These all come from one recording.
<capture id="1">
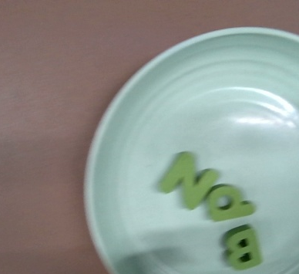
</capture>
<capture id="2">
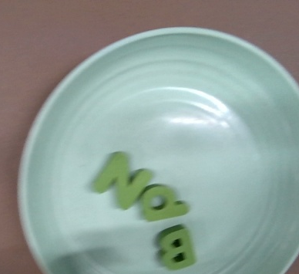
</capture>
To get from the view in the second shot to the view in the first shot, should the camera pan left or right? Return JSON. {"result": "left"}
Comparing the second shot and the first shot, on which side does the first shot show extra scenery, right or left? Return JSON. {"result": "left"}
